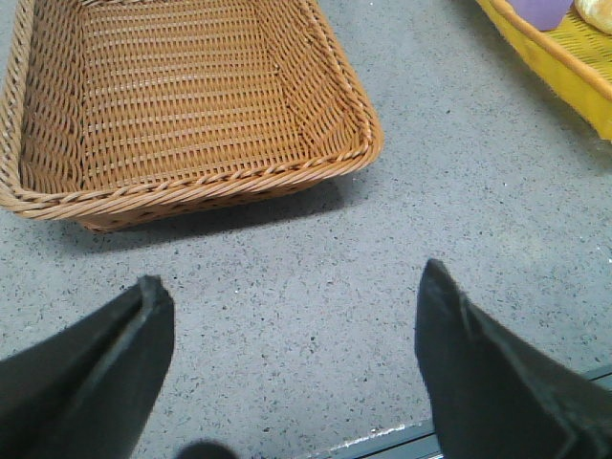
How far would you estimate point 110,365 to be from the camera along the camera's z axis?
0.262ft

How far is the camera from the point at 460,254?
34.1cm

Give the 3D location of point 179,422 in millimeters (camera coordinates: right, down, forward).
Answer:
(-70, 118, 260)

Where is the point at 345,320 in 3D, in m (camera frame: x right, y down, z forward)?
(0.025, 0.073, 0.304)

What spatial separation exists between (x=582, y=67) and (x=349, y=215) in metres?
0.215

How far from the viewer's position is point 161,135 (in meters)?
0.372

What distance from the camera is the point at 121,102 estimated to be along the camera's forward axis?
390 millimetres

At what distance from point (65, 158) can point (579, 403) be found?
13.63 inches

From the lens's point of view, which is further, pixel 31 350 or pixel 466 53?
pixel 466 53

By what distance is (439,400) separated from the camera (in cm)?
10.1

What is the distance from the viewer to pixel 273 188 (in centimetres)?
31.9

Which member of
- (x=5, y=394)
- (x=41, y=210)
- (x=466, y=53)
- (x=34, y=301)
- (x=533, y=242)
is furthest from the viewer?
(x=466, y=53)

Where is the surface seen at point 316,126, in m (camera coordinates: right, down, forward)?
(0.007, -0.065, 0.372)

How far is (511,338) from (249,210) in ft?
0.916

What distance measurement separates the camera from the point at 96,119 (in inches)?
14.86

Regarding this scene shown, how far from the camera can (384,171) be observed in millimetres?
385

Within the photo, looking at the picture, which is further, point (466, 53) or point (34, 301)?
point (466, 53)

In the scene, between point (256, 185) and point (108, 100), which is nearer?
point (256, 185)

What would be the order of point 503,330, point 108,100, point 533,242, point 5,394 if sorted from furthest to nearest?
point 108,100 → point 533,242 → point 503,330 → point 5,394

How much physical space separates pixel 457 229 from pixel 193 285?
197 mm

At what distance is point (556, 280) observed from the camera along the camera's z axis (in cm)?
33.3

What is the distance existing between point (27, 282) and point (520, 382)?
31.3 cm

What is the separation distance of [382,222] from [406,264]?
39 mm
